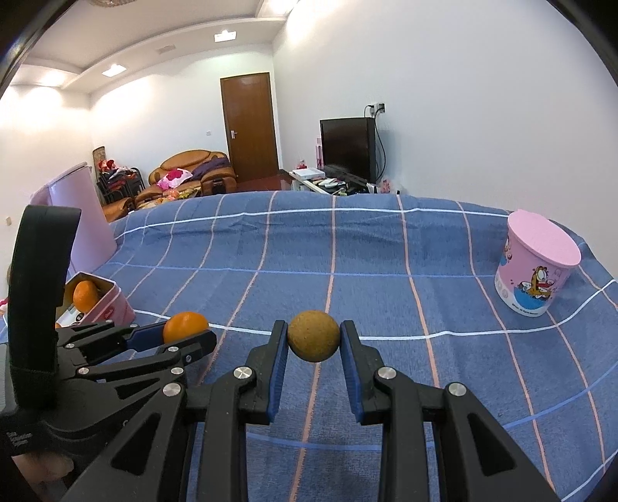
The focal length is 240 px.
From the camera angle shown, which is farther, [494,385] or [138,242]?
[138,242]

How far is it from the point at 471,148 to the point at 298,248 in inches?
40.17

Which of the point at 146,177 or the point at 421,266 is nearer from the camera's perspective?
the point at 421,266

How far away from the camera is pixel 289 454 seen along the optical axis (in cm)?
11.1

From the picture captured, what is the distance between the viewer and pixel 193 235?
33.5 centimetres

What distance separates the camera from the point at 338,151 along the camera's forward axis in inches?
66.97

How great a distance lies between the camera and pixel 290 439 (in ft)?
0.39

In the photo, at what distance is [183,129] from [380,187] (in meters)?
3.67

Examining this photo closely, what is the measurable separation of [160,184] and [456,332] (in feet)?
12.16

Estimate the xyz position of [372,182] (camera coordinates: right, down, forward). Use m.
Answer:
(0.395, -0.542, 1.441)

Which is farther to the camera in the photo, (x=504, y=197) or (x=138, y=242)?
(x=504, y=197)

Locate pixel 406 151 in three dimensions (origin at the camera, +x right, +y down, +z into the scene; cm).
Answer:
(56.5, -68.1, 122.5)

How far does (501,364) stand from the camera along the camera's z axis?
13.8 cm

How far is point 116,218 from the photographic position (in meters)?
2.20

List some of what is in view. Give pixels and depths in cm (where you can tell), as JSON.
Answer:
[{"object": "round brown fruit", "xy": [314, 335], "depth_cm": 10.4}, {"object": "lid", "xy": [544, 238]}, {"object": "cloth", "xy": [348, 270], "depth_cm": 26.8}, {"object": "tall pink container", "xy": [92, 224]}]

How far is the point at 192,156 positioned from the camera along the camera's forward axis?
10.529ft

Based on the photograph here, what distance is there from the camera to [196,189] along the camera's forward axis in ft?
7.15

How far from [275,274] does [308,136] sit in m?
2.82
